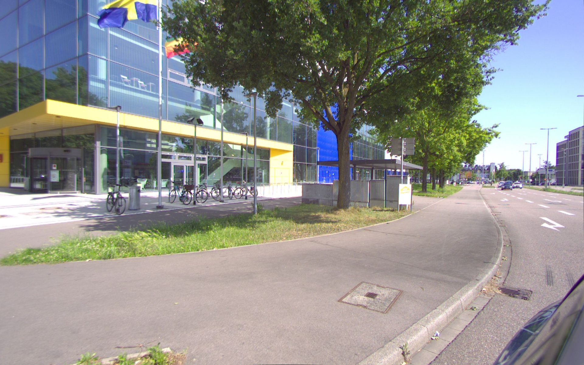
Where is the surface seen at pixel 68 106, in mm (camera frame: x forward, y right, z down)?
(16911, -12292, -3942)

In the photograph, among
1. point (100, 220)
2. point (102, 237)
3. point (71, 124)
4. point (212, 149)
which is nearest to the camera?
point (102, 237)

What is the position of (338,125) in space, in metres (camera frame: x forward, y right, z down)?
(11.49, 1.94, -1.98)

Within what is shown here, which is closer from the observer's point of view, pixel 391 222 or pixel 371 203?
pixel 391 222

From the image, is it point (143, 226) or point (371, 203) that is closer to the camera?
point (143, 226)

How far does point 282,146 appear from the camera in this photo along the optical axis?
3670cm

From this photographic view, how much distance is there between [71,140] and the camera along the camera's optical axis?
160ft

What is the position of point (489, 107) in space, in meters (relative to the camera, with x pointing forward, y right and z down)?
(28.35, 18.91, -6.46)

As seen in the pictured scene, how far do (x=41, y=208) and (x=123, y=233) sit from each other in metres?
8.54

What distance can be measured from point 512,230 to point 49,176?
2487 centimetres

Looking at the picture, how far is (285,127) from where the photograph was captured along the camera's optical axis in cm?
6316

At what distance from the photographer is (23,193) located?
19.3m

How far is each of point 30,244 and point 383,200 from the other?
43.9ft

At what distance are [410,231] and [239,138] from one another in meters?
23.8

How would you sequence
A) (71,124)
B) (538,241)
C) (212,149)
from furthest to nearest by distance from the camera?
(212,149)
(71,124)
(538,241)

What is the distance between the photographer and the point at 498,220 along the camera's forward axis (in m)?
12.5

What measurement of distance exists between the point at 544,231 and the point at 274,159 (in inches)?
1152

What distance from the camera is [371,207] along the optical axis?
49.5ft

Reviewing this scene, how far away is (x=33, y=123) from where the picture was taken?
64.7 feet

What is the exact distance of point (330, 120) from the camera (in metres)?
11.5

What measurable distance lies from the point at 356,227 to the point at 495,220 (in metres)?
6.48

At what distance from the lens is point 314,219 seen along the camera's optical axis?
1003 centimetres

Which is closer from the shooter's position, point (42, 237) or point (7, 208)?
point (42, 237)
